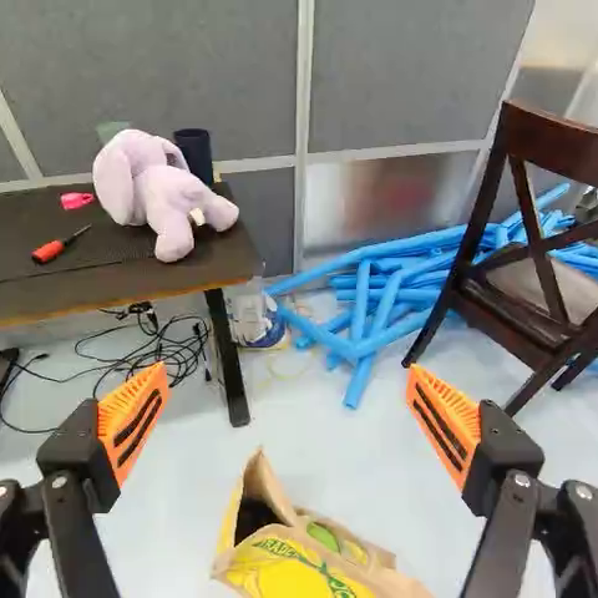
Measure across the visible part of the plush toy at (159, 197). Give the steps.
Actual span ~ 23.9 cm
Endpoints: (106, 144), (191, 229)
Span in pixels = sqrt((191 - 106)**2 + (229 - 144)**2) = 120 px
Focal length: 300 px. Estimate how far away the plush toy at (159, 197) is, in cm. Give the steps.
Distance from the camera = focal length * actual span / span in pixels = 300 * 23.9 / 120 = 59.8 cm
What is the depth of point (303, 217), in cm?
131.4
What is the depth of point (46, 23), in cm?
72.6
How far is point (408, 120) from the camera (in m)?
1.167
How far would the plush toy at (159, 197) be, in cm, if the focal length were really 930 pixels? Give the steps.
Distance from the camera = focal length * actual span / span in pixels = 930 * 23.9 / 120 = 185.2 cm
